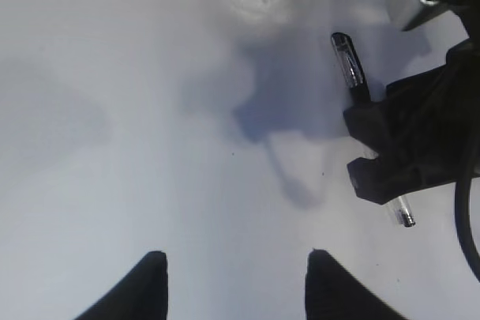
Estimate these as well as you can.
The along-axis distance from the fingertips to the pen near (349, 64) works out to 17.9 cm.
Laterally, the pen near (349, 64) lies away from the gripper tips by 7.9 cm right.
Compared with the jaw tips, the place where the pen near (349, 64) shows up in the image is higher.
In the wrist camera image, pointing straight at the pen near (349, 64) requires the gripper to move up.
